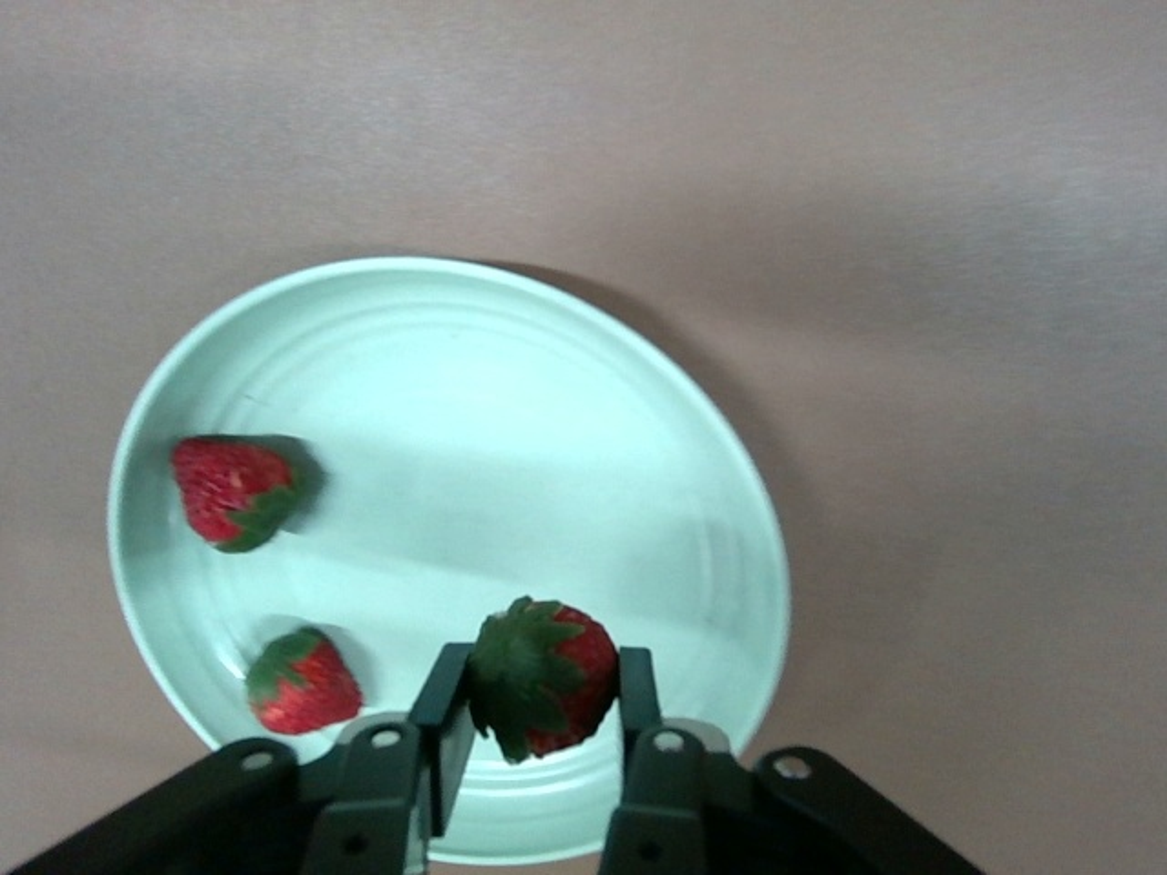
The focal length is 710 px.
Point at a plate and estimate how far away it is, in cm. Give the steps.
Position in the image: (507, 445)
Edge pixels: (110, 500), (770, 505)
Size in the image = sqrt((770 - 110)^2 + (505 - 500)^2) = 660 px
True size: about 18.5 cm
Distance from the camera = focal length * true size / size in the image = 710 * 18.5 / 660 = 19.9 cm
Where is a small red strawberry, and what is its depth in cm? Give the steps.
Position in the image: (301, 688)
Edge pixels: (281, 638), (317, 728)
Size in the image = sqrt((317 - 281)^2 + (728 - 638)^2) = 97 px
True size: about 3.1 cm
Distance from the camera = focal length * true size / size in the image = 710 * 3.1 / 97 = 22.7 cm
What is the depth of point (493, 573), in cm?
22.2
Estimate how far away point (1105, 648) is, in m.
0.215
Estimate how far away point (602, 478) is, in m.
0.206
